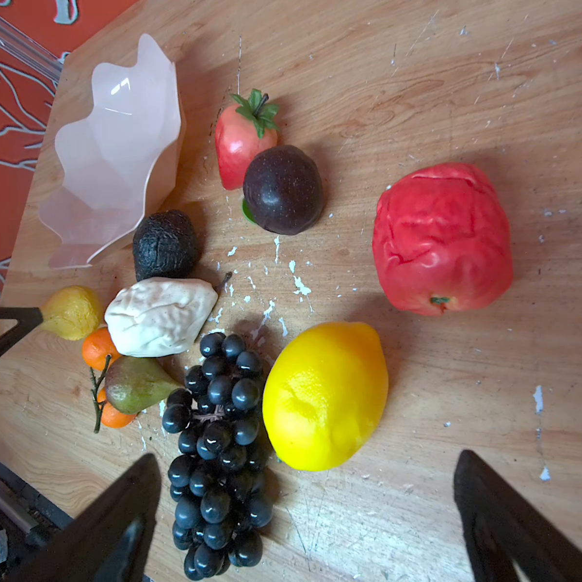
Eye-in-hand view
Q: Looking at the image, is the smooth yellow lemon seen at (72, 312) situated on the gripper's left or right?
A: Left
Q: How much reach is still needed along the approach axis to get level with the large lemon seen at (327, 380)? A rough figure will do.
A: 7 cm
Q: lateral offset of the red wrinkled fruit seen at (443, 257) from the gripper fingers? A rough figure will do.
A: 6 cm right
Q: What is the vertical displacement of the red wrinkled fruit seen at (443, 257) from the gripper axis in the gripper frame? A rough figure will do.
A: 3 cm up
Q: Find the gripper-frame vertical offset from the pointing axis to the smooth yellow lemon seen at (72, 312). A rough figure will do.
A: 9 cm down
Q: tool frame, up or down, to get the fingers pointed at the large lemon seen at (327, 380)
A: Down
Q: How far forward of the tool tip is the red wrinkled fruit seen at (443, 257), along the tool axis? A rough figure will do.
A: 7 cm
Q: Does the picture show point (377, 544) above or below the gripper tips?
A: Below
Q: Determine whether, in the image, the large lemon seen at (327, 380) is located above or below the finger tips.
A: Above
